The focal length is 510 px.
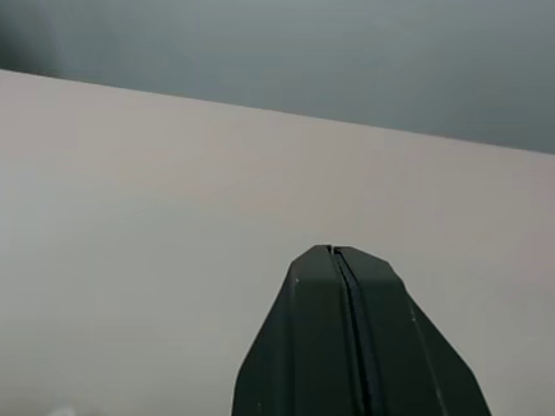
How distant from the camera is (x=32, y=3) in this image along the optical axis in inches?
34.45

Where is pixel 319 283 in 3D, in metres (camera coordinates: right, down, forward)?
(0.006, 0.011, 0.074)

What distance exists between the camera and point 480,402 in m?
0.061

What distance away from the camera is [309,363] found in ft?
0.204

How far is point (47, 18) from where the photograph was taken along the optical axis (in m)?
0.882

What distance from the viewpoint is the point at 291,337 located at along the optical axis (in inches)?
2.57

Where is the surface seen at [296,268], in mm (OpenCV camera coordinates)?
(3, 10, 79)

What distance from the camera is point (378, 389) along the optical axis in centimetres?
6.0

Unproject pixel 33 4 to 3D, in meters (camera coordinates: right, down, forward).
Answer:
(-0.427, -0.357, 0.876)

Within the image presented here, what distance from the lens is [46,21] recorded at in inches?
34.86

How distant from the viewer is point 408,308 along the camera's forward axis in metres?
0.072

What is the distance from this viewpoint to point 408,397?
59 millimetres
